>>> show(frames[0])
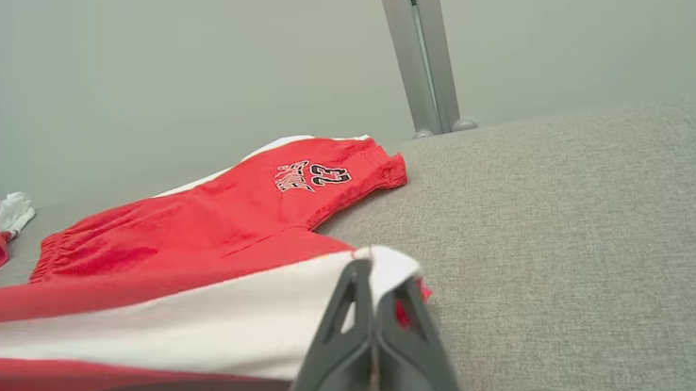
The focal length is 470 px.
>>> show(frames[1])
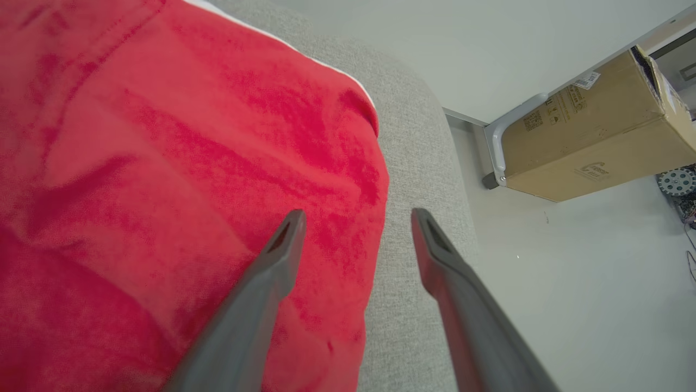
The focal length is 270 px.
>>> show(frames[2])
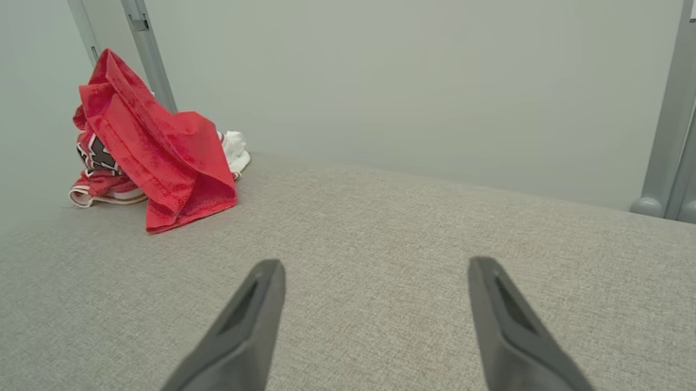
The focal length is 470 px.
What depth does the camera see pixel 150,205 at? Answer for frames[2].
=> That's 39.4 centimetres.
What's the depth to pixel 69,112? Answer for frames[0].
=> Its depth is about 75.9 centimetres.
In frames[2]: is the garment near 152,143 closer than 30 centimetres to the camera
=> No.
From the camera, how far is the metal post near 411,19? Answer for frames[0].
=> I'd say 59.9 centimetres.
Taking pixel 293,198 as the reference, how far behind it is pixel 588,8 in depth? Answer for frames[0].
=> Pixel 588,8 is farther by 24.3 centimetres.
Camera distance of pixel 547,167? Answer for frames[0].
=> The camera is 29.2 centimetres from pixel 547,167.
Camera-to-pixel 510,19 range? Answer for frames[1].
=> Close to 48.9 centimetres.
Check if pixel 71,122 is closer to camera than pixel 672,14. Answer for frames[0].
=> No.
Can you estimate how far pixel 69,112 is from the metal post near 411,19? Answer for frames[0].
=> It's about 55.7 centimetres.
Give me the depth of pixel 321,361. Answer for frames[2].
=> Roughly 23.9 centimetres.
